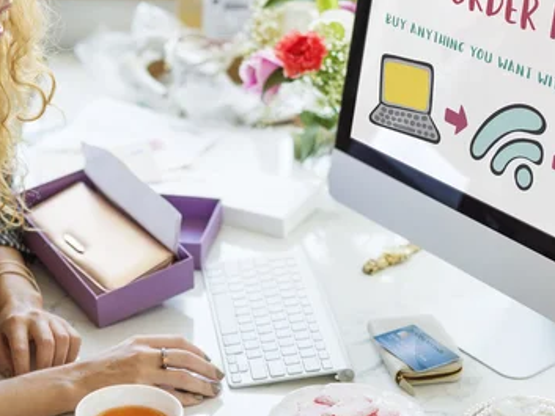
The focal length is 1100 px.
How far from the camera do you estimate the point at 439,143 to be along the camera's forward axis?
53.5 inches

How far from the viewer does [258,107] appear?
6.78ft

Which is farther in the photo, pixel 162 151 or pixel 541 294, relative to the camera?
pixel 162 151

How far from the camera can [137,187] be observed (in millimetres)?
1507

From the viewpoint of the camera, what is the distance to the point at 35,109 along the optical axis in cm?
209

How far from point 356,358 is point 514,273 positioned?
22 centimetres

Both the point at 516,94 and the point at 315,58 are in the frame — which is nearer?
the point at 516,94

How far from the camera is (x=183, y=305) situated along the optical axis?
147 cm

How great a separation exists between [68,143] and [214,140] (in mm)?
262

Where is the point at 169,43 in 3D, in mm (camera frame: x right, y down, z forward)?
(-217, -329, 2209)

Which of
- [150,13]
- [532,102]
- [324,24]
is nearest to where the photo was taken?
[532,102]

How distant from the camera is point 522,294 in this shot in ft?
4.24

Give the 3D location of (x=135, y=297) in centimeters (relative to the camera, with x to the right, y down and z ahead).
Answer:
(-18, 12, 141)

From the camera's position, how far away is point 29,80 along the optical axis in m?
1.62

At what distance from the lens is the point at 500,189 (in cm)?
130

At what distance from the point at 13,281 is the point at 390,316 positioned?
0.50 meters

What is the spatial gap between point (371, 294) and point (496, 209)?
0.87 ft

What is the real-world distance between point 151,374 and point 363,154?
0.43 metres

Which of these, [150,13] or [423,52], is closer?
[423,52]

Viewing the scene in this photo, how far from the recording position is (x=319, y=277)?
1558 millimetres

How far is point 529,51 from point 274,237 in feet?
1.84

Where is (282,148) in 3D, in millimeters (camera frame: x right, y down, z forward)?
(8, -106, 1974)

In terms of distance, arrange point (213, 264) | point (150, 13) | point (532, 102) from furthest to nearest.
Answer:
point (150, 13)
point (213, 264)
point (532, 102)
